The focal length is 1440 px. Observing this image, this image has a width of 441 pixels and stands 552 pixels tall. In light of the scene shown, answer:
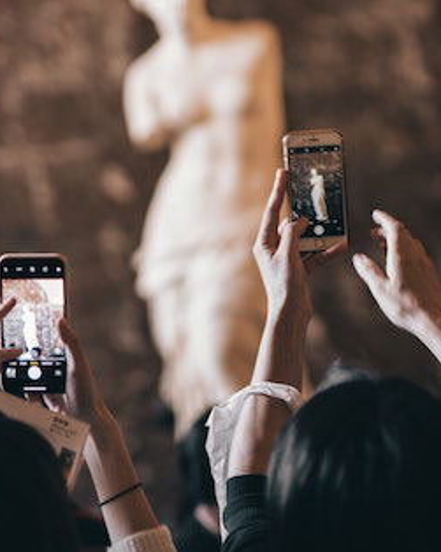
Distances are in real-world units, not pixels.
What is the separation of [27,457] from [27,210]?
6.30 meters

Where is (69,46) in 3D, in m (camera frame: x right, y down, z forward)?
(-0.79, -1.20, 7.61)

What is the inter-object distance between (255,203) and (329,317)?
1.42 metres

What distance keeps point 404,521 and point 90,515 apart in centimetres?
153

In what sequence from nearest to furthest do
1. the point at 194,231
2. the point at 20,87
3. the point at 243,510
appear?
the point at 243,510
the point at 194,231
the point at 20,87

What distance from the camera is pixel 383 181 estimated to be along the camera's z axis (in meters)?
7.72

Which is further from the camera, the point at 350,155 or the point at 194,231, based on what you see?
the point at 350,155

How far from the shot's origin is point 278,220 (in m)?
1.88

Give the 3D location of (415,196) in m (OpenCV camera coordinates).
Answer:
(1.04, -0.42, 7.74)

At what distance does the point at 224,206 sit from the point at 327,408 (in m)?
5.09

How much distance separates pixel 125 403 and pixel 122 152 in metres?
1.32

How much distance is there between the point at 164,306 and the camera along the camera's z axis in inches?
258

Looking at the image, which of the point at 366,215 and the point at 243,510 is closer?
the point at 243,510

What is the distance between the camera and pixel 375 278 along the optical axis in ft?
5.91

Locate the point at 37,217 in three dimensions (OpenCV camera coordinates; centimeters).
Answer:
(-95, -31, 753)

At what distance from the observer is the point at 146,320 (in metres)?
7.52

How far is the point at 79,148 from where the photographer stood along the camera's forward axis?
299 inches

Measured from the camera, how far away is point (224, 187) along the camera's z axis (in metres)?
6.43

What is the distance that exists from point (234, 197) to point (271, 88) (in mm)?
546

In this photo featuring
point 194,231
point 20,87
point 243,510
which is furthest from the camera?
point 20,87

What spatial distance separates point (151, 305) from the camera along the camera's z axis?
22.4 feet

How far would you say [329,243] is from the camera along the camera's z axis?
74.6 inches

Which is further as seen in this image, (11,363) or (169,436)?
(169,436)
